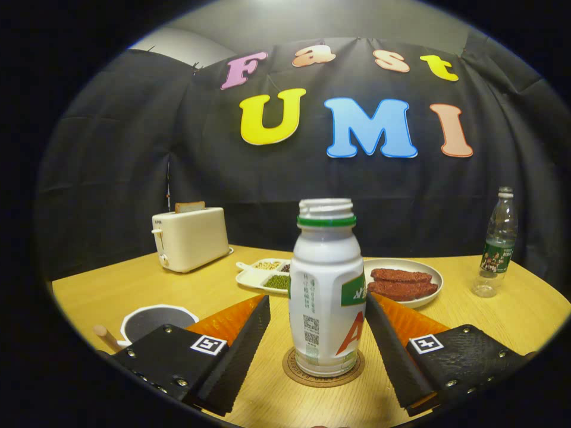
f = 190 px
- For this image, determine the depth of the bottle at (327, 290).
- 0.09 metres
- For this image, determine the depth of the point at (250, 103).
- 0.70 metres
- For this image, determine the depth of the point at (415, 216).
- 0.53 metres
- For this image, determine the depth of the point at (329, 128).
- 0.59 metres
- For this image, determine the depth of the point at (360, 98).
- 0.53 metres
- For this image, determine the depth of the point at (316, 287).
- 0.09 metres
